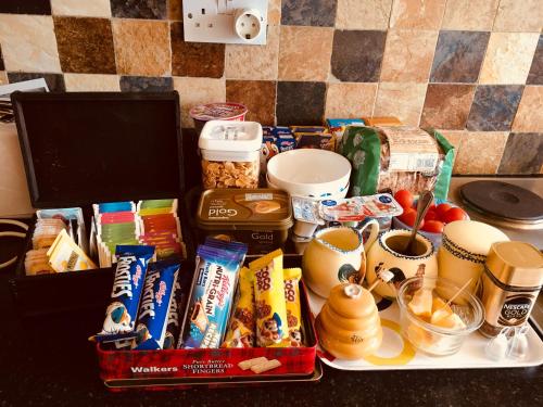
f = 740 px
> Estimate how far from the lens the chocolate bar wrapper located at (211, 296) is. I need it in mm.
1013 mm
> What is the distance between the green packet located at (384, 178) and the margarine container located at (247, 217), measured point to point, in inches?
10.9 in
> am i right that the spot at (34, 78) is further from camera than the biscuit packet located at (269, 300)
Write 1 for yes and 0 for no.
1
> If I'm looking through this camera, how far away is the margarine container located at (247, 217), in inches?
44.2 in
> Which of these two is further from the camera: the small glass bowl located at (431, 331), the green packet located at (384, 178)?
The green packet
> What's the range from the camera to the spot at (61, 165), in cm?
122.1 cm
